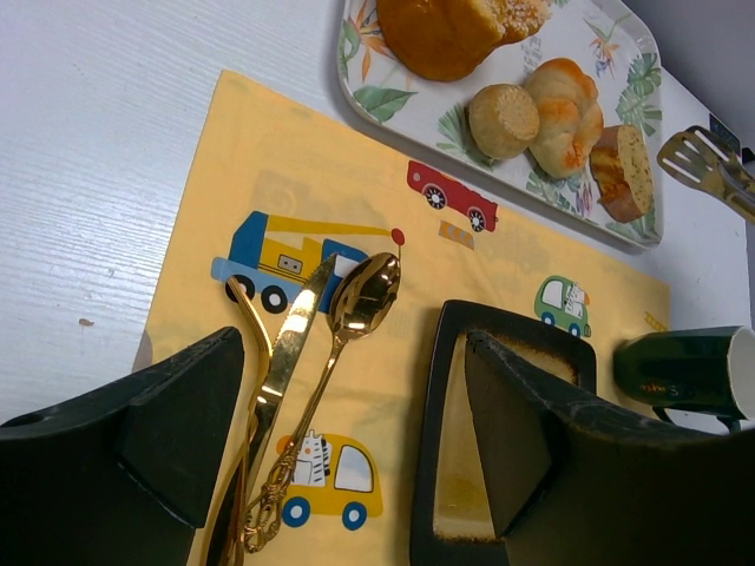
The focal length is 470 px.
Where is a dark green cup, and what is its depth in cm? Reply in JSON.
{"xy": [685, 370], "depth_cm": 42.1}
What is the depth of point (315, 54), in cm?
34.2
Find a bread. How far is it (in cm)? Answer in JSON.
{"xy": [564, 94], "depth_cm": 41.5}
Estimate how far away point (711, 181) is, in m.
0.409
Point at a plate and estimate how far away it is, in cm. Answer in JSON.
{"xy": [598, 34], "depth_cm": 54.7}
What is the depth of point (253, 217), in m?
0.301
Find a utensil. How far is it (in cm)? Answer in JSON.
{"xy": [366, 294], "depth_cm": 30.8}
